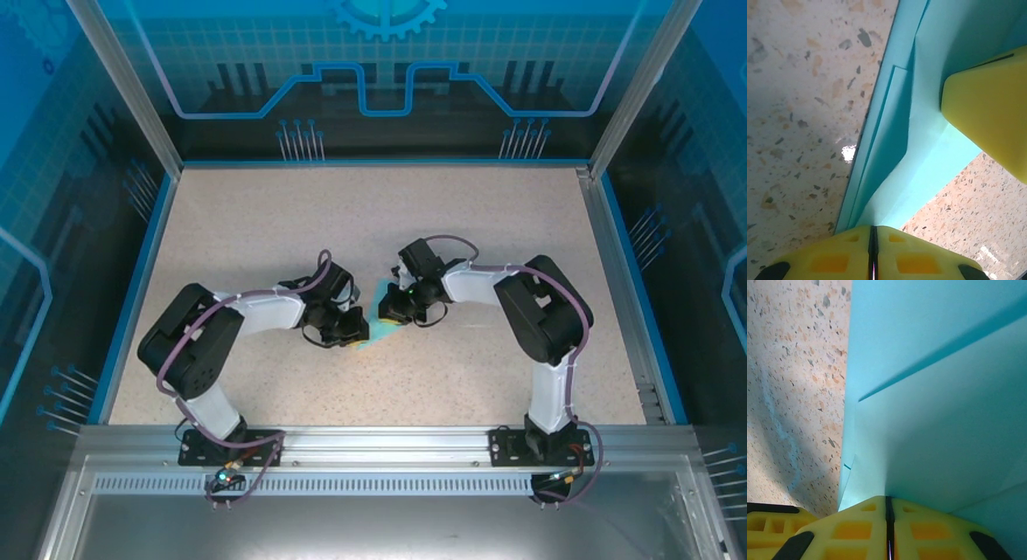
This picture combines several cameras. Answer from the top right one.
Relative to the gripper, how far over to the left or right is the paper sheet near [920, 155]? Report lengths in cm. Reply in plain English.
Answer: That's 1.8 cm to the right.
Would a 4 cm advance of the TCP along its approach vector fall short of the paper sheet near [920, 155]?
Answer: No
